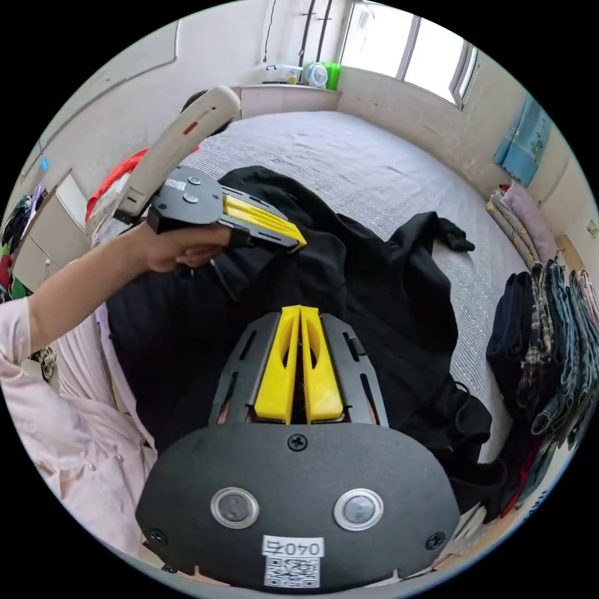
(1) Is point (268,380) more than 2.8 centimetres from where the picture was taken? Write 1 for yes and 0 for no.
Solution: 1
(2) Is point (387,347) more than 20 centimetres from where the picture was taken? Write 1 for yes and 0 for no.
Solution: 1
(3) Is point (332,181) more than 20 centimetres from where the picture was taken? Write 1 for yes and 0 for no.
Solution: 1
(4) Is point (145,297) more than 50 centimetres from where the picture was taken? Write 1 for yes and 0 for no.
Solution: 0
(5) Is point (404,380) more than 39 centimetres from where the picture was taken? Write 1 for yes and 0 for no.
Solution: 0
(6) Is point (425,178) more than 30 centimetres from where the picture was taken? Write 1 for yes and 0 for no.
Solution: 1
